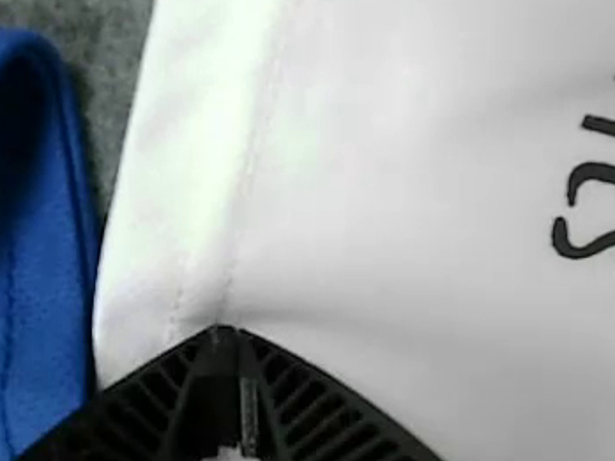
Tell me if the spot at (364, 48) is beyond 20 cm from the camera. Write 1 for yes and 0 for no.
0

Tell me if the spot at (382, 158) is beyond 6 cm from the camera. Write 1 for yes and 0 for no.
1

Tell me if the spot at (548, 113) is beyond 5.9 cm from the camera. Write 1 for yes and 0 for no.
1

Tell me if the spot at (419, 78) is beyond 7 cm from the camera. Write 1 for yes and 0 for no.
1

